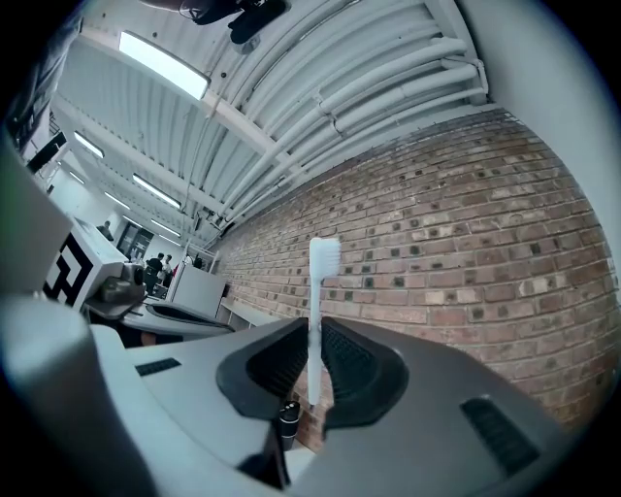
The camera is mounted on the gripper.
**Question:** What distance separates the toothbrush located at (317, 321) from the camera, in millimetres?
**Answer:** It's roughly 107 millimetres from the lens.

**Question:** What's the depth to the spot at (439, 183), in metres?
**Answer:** 0.505 metres, roughly.

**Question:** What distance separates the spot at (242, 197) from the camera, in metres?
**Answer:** 1.727 metres or so.

